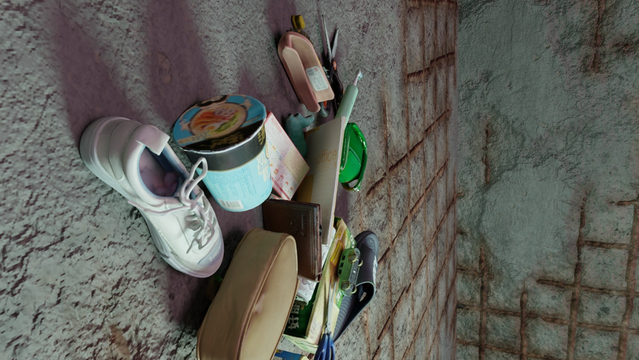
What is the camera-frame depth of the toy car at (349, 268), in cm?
86.4
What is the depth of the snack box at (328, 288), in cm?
87.7
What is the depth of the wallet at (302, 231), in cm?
72.2
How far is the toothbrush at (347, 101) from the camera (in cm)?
93.4
